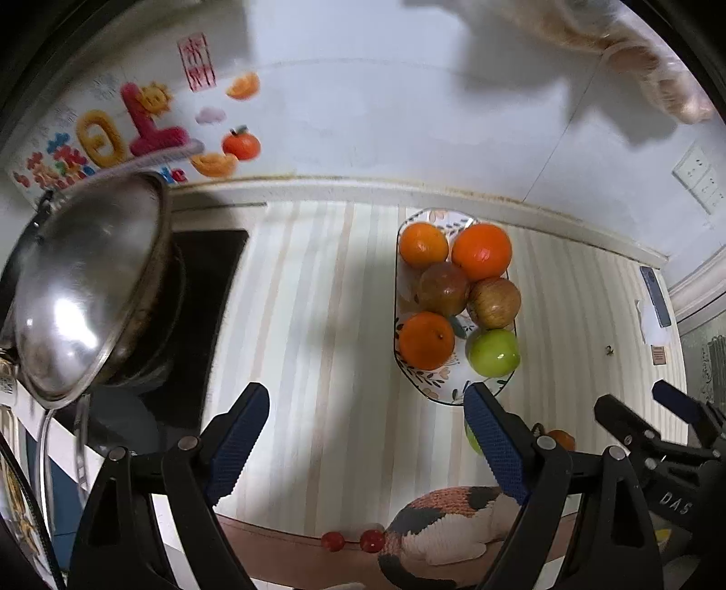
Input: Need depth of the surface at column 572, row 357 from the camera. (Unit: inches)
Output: Roughly 13.0 inches.
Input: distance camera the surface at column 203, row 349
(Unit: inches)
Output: Depth: 12.5 inches.
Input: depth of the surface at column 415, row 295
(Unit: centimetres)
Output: 34.6 centimetres from the camera.
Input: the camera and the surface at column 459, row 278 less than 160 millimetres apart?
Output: No.
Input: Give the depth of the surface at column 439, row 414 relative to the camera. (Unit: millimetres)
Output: The camera is 302 millimetres from the surface at column 439, row 414.
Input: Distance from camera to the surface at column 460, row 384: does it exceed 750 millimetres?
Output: No.
